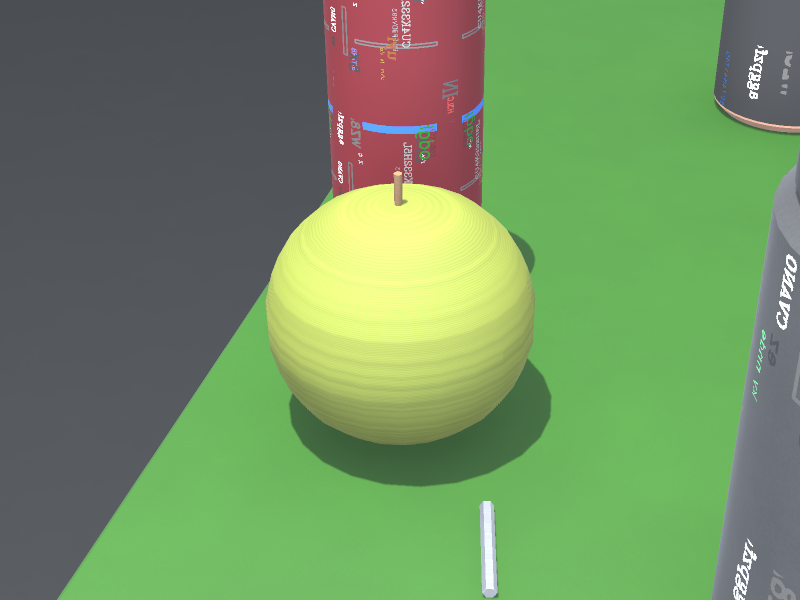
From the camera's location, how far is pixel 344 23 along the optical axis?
41.6cm

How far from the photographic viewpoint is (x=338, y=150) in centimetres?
44.6

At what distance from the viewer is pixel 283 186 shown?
1.86m

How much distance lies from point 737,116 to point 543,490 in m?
0.28

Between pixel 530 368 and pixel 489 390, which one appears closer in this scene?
pixel 489 390

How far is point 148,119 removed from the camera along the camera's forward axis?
80.64 inches

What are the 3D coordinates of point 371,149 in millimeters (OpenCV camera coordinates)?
(-9, -50, 434)

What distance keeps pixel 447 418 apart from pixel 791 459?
0.407 ft

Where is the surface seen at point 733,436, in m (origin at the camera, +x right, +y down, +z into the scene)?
(0.106, 0.043, 0.420)

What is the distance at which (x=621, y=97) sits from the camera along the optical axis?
2.090ft

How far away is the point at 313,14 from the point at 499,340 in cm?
210.9

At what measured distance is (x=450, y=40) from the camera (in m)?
0.41

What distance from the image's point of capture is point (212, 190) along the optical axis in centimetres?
184.9

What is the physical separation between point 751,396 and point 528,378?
0.15 metres

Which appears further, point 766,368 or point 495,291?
point 495,291

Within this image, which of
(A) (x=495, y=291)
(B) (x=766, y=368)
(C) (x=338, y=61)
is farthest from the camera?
(C) (x=338, y=61)

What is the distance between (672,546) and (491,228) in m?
0.11

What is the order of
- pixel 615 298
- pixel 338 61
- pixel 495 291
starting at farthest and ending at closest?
1. pixel 615 298
2. pixel 338 61
3. pixel 495 291

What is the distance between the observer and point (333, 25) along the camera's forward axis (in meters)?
0.42

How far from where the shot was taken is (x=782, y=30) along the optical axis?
57.4 centimetres

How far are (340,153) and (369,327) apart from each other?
0.308 feet

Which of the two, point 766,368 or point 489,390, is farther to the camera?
point 489,390

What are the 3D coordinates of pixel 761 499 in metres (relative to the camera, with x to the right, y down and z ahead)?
(0.083, 0.046, 0.302)
